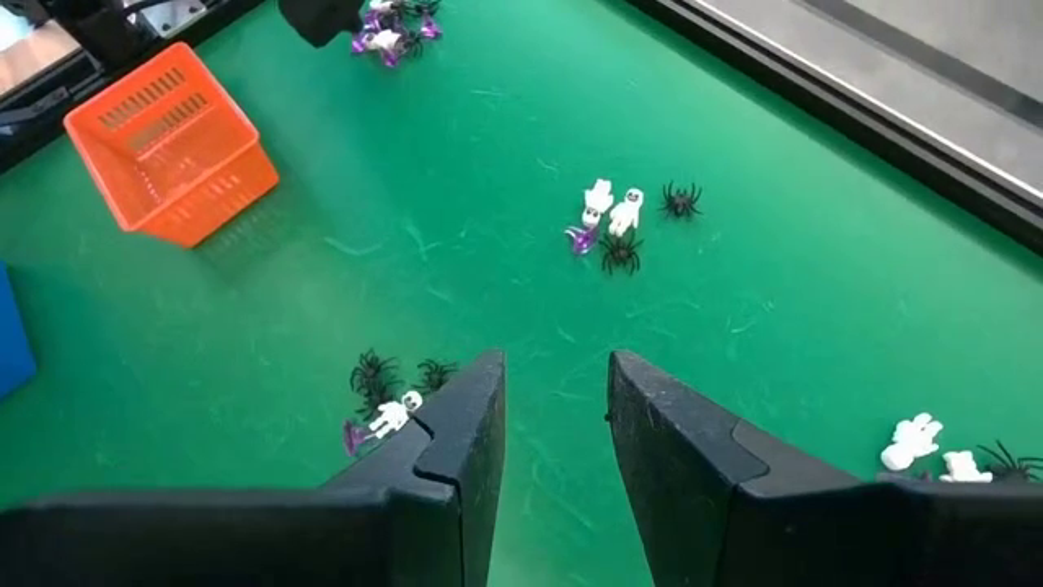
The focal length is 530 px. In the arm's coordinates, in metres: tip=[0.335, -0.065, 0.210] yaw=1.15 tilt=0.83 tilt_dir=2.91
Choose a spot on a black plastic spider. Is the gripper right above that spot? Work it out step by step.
Black plastic spider: at (1012, 470)
Spot straight below the gripper: (610, 487)
Error right in the image ≈ 0.205 m
Error up in the image ≈ 0.005 m
Image right, in the arm's axes = (cos(yaw), sin(yaw)) = (cos(1.15), sin(1.15)) = (0.408, 0.913)
Image up, in the arm's axes = (-sin(yaw), cos(yaw)) = (-0.913, 0.408)
Move = error right · image right + error up · image up = 0.205 · (0.408, 0.913) + 0.005 · (-0.913, 0.408) = (0.079, 0.189) m
Target = tip + move = (0.335, -0.065) + (0.079, 0.189) = (0.414, 0.124) m
Distance to move = √(0.079² + 0.189²) = 0.205 m
Lined up (within 0.02 m)? 0.205 ≥ 0.02, so no
